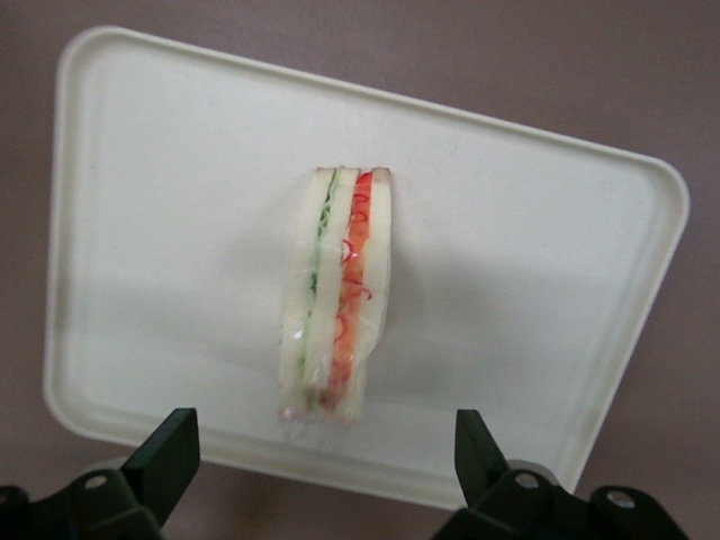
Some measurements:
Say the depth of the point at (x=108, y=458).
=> 32.4 cm
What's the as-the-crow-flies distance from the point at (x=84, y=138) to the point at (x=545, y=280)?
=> 30.1 cm
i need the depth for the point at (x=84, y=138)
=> 26.4 cm
